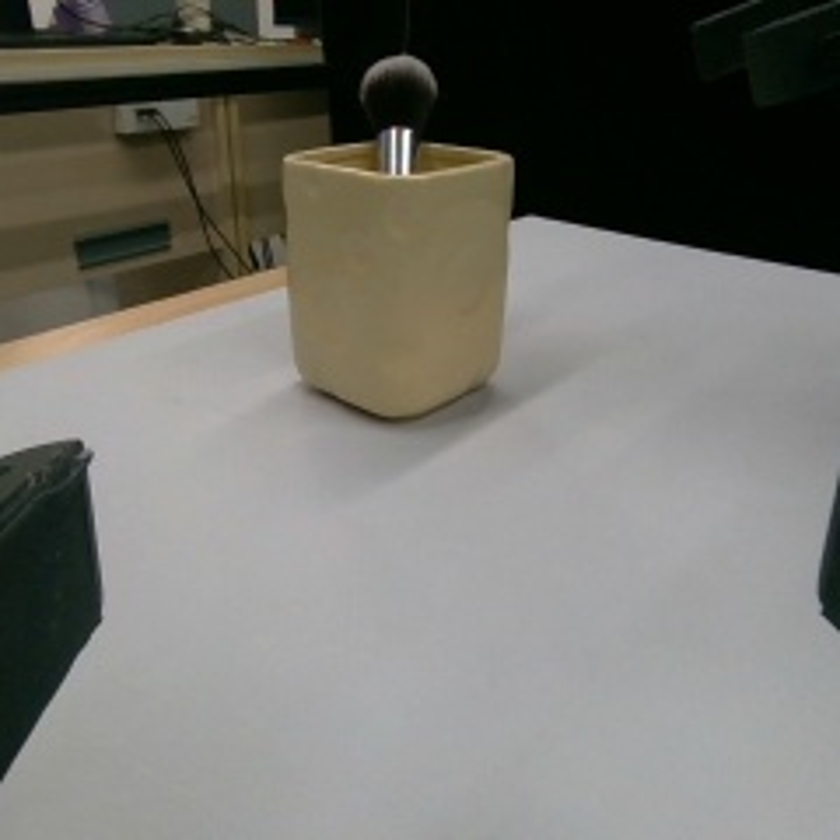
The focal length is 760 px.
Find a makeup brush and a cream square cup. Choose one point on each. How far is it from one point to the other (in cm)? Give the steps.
Makeup brush: pixel (397, 92), depth: about 35.3 cm
Cream square cup: pixel (397, 236), depth: about 29.9 cm
Gap across the image: about 8.0 cm
Depth gap = 35.3 - 29.9 = 5.4 cm
Total distance = sqrt(gap across the image^2 + depth gap^2) = sqrt(8.0^2 + 5.4^2) = 9.7 cm
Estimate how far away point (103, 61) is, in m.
1.201
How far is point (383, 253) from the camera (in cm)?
30.4
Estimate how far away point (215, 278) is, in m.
1.728
